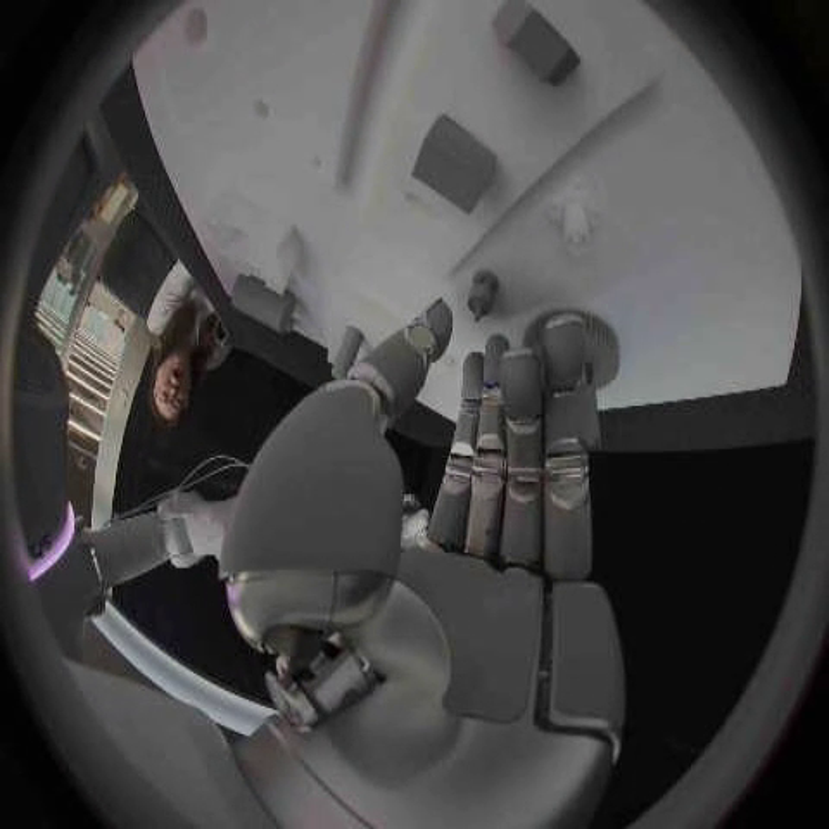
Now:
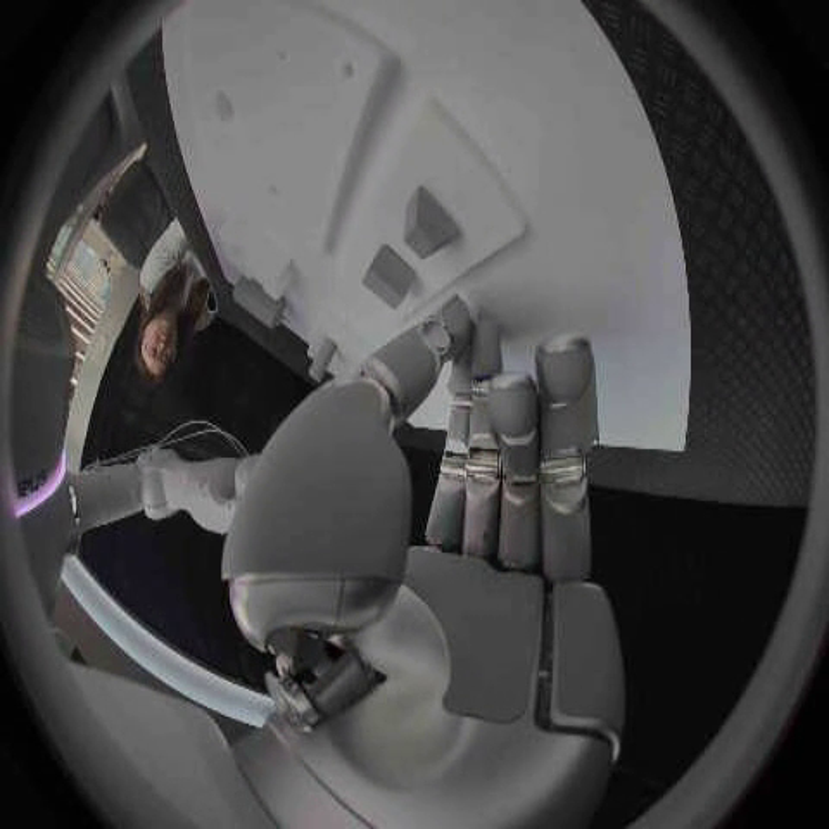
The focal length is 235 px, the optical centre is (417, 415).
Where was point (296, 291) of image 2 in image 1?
[304, 275]
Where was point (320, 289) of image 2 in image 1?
[335, 260]
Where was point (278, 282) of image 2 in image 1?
[280, 264]
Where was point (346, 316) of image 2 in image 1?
[371, 290]
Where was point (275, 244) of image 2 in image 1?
[271, 211]
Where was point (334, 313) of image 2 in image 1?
[355, 291]
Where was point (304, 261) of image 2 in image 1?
[311, 223]
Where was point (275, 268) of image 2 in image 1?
[274, 243]
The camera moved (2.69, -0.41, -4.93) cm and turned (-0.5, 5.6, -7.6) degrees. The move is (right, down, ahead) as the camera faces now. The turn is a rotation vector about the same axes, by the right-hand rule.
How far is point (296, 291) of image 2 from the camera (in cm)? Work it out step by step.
Match in image 1: (304, 275)
Lens distortion: too large to triangulate
Depth ~ 20.3 cm
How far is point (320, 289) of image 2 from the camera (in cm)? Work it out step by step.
Match in image 1: (335, 260)
Lens distortion: too large to triangulate
Depth ~ 18.1 cm
